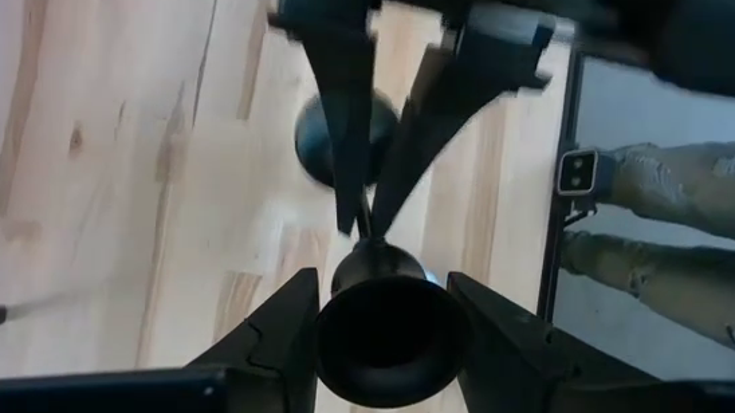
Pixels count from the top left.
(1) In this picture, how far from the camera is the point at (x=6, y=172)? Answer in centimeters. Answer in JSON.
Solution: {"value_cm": 32.0}
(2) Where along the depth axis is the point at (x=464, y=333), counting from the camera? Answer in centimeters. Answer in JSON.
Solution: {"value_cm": 9.2}
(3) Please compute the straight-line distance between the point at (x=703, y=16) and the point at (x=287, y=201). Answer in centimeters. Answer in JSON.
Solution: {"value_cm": 32.0}
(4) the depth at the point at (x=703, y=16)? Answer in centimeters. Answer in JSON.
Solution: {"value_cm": 10.8}
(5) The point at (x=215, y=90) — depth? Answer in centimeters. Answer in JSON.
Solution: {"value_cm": 37.1}
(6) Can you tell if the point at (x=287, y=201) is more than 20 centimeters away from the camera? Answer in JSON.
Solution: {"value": true}
